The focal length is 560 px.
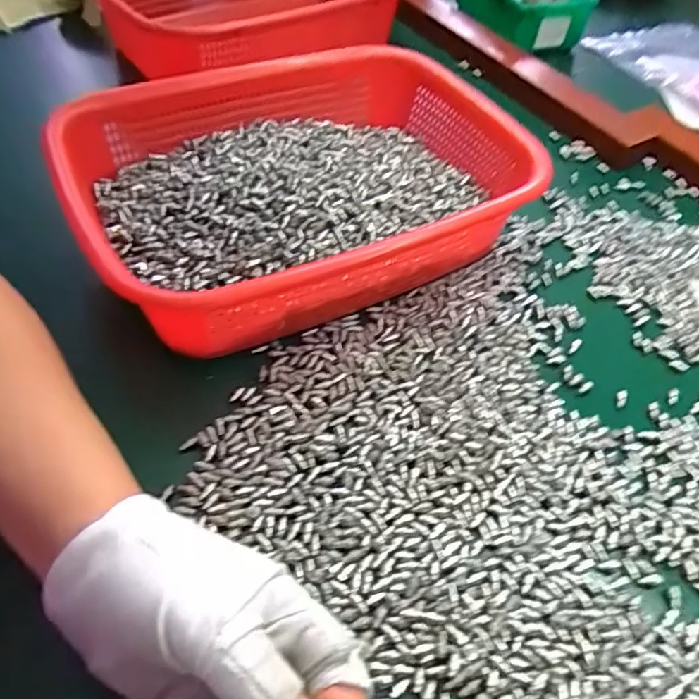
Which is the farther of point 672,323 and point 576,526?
point 672,323

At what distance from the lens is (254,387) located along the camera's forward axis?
1.041 feet

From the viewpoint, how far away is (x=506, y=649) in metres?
0.244

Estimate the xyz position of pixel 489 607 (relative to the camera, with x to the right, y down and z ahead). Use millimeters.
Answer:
(63, 117, 255)

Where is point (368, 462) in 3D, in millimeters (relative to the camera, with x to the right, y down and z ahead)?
(10, 59, 293)

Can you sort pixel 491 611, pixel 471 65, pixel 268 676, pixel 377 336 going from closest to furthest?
pixel 268 676, pixel 491 611, pixel 377 336, pixel 471 65

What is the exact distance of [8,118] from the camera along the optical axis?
67.4cm

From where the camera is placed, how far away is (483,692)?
0.234m

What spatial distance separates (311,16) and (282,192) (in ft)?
0.738

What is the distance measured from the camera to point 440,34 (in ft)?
1.859

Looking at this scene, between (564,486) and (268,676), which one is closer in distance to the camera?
(268,676)

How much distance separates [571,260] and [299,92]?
0.244 meters

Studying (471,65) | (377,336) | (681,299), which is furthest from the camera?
(471,65)

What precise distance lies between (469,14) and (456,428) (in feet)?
1.981

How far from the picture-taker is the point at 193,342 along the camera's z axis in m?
0.302

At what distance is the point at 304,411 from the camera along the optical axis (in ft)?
1.016

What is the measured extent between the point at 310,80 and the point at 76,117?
0.173m

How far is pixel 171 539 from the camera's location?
20.8 centimetres

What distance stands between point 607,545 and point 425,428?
0.106m

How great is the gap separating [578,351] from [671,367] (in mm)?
59

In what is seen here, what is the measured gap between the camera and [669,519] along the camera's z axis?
11.39 inches

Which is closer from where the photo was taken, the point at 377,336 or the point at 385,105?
the point at 377,336

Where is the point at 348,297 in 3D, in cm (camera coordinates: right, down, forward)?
(-0.1, -3.1, 33.5)
